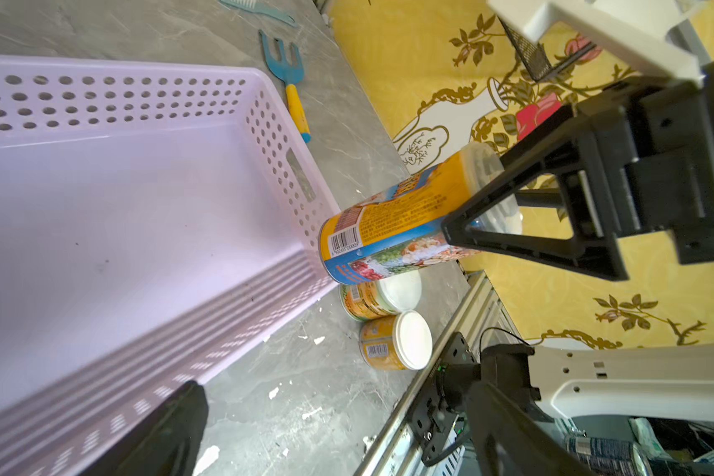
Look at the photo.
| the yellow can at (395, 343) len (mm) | 94 |
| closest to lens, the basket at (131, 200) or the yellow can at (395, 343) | basket |
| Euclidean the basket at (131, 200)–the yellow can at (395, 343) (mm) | 324 |
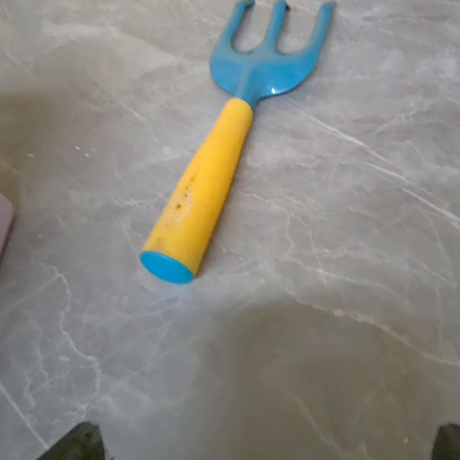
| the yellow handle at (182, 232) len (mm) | 106 |
